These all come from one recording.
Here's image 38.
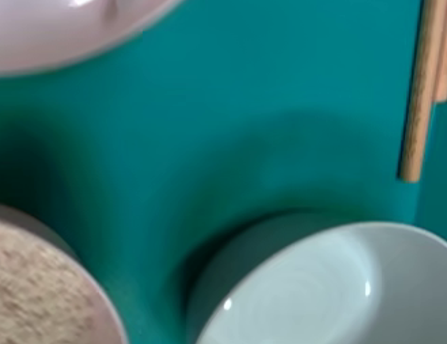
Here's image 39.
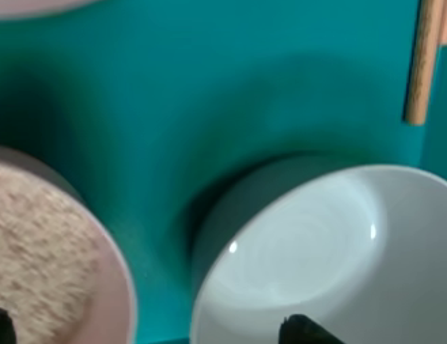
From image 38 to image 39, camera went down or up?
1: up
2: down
2: down

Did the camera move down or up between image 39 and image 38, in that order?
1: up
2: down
1: up

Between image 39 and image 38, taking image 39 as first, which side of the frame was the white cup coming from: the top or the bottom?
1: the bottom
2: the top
2: the top

